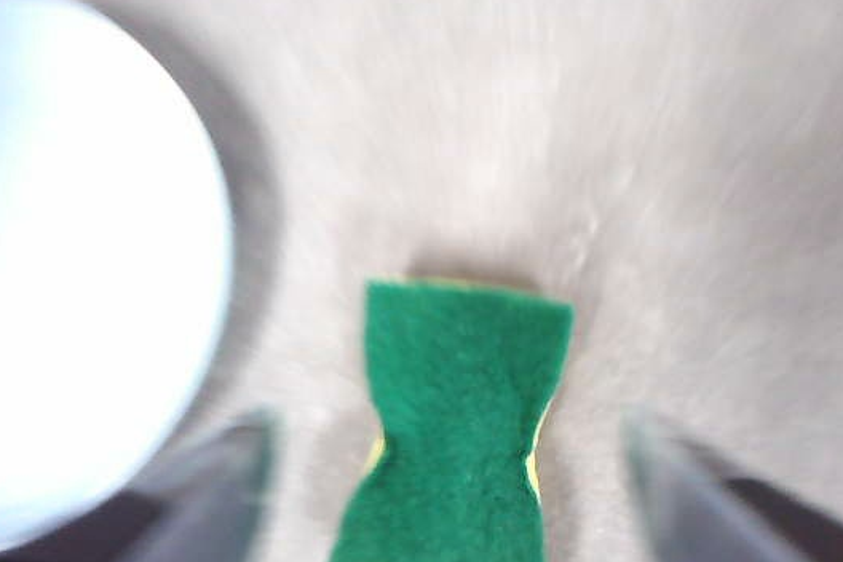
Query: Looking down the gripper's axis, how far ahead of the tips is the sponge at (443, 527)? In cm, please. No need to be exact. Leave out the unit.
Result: 6
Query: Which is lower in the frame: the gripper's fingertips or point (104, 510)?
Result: point (104, 510)
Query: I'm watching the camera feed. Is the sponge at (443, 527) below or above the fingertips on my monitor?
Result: below
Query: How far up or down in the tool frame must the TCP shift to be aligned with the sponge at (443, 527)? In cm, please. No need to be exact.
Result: 7 down
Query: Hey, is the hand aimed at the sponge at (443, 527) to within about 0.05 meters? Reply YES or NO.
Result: NO
